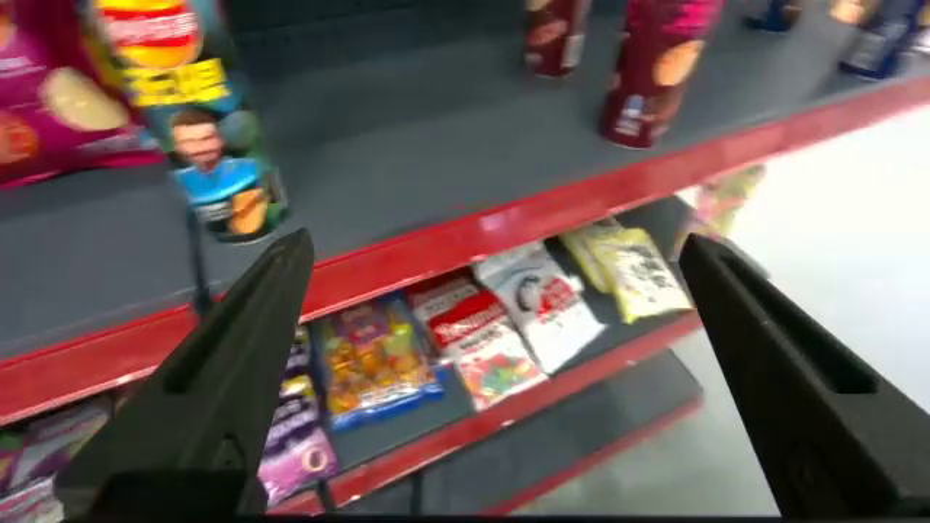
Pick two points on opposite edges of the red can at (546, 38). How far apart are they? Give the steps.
True size ≈ 6.3 cm
Opposite edges: (525, 38), (583, 38)
Apparent size = 583 - 525 = 58 px
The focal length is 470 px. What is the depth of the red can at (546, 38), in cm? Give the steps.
Depth = focal length · true size / apparent size = 470 · 6.3 / 58 = 51.1 cm
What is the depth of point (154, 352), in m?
0.31
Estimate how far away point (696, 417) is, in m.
1.25
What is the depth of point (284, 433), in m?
0.65
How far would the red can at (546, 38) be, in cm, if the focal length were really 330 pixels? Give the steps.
Depth = focal length · true size / apparent size = 330 · 6.3 / 58 = 35.8 cm
